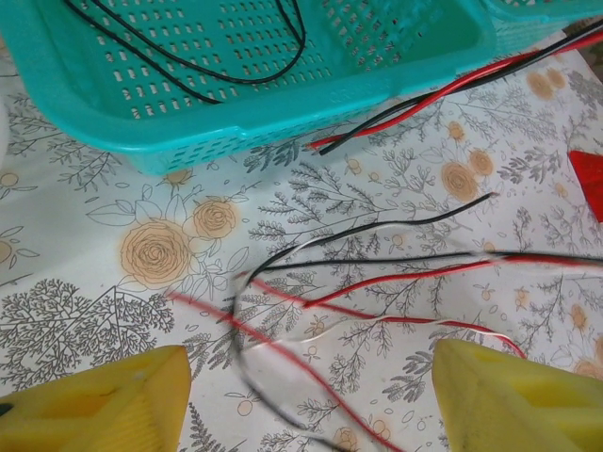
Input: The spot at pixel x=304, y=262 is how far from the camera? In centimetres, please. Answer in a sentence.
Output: The spot at pixel x=304, y=262 has a depth from the camera of 25.1 centimetres.
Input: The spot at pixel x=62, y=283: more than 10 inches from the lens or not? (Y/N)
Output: N
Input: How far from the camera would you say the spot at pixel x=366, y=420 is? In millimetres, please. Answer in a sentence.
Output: The range from the camera to the spot at pixel x=366, y=420 is 230 millimetres.
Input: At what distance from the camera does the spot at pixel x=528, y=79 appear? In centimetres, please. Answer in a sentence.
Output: Measured from the camera, the spot at pixel x=528, y=79 is 43.1 centimetres away.
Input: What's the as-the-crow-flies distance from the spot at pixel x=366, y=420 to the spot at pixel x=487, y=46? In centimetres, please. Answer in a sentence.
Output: As the crow flies, the spot at pixel x=366, y=420 to the spot at pixel x=487, y=46 is 24.7 centimetres.
